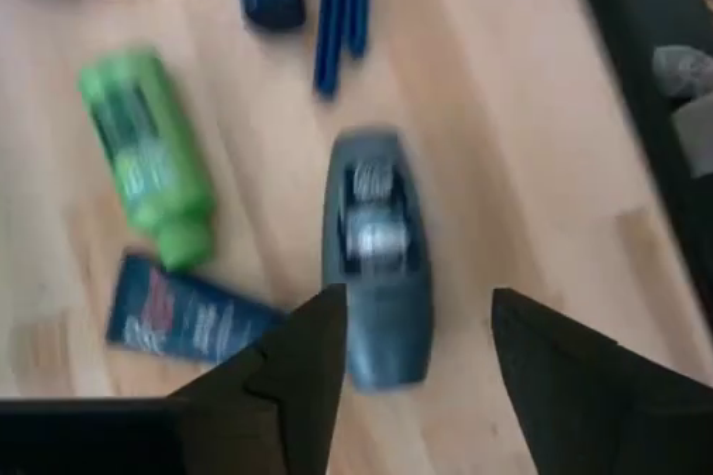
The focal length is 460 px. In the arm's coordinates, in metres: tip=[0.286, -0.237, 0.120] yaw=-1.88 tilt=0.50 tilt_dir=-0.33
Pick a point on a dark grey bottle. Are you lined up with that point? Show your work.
Dark grey bottle: pixel (375, 272)
Where the gripper would land: (404, 300)
Offset right in the picture ≈ -0.011 m
Offset up in the picture ≈ 0.011 m
Picture right, in the arm's axes = (cos(yaw), sin(yaw)) = (cos(-1.88), sin(-1.88)) = (-0.304, -0.953)
Picture up, in the arm's axes = (-sin(yaw), cos(yaw)) = (0.953, -0.304)
Move = offset right × picture right + offset up × picture up = -0.011 × (-0.304, -0.953) + 0.011 × (0.953, -0.304) = (0.014, 0.007) m
Target = tip + move = (0.286, -0.237) + (0.014, 0.007) = (0.300, -0.230) m
Distance to move = √(0.014² + 0.007²) = 0.016 m
Lined up (within 0.02 m)? 0.016 < 0.02, so yes
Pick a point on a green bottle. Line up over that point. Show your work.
Green bottle: pixel (143, 151)
Where the gripper would land: (404, 300)
Offset right in the picture ≈ -0.112 m
Offset up in the picture ≈ 0.065 m
Picture right, in the arm's axes = (cos(yaw), sin(yaw)) = (cos(-1.88), sin(-1.88)) = (-0.304, -0.953)
Picture up, in the arm's axes = (-sin(yaw), cos(yaw)) = (0.953, -0.304)
Move = offset right × picture right + offset up × picture up = -0.112 × (-0.304, -0.953) + 0.065 × (0.953, -0.304) = (0.096, 0.087) m
Target = tip + move = (0.286, -0.237) + (0.096, 0.087) = (0.382, -0.150) m
Distance to move = √(0.096² + 0.087²) = 0.130 m
Lined up before moving (within 0.02 m)? 0.130 ≥ 0.02, so no
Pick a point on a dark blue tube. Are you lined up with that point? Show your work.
Dark blue tube: pixel (185, 313)
Where the gripper would land: (404, 300)
Offset right in the picture ≈ -0.096 m
Offset up in the picture ≈ -0.005 m
Picture right, in the arm's axes = (cos(yaw), sin(yaw)) = (cos(-1.88), sin(-1.88)) = (-0.304, -0.953)
Picture up, in the arm's axes = (-sin(yaw), cos(yaw)) = (0.953, -0.304)
Move = offset right × picture right + offset up × picture up = -0.096 × (-0.304, -0.953) + (-0.005) × (0.953, -0.304) = (0.024, 0.093) m
Target = tip + move = (0.286, -0.237) + (0.024, 0.093) = (0.310, -0.144) m
Distance to move = √(0.024² + 0.093²) = 0.096 m
Lined up (within 0.02 m)? 0.096 ≥ 0.02, so no
